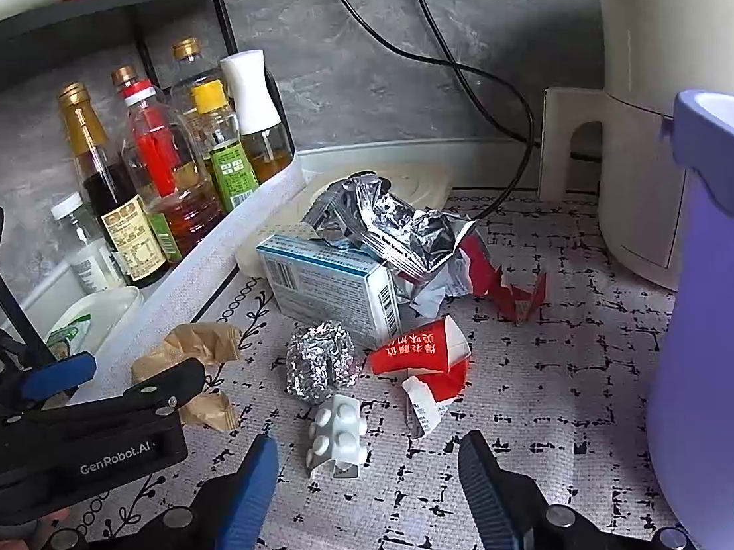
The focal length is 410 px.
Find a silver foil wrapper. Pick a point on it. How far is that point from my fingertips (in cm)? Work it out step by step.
Where the fingertips would meet: at (369, 446), depth ≈ 12.9 cm
Silver foil wrapper: at (320, 359), depth ≈ 23.2 cm
Forward = object depth − fingertip depth = 23.2 − 12.9 = 10.3 cm
Right of the fingertips ≈ -2.7 cm
Down from the fingertips ≈ -2.2 cm
Distance = √(forward² + right² + down²) = √(10.3² + (-2.7)² + (-2.2)²) = 10.9 cm
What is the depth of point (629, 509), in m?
0.152
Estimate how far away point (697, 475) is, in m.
0.116
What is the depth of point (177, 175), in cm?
35.8
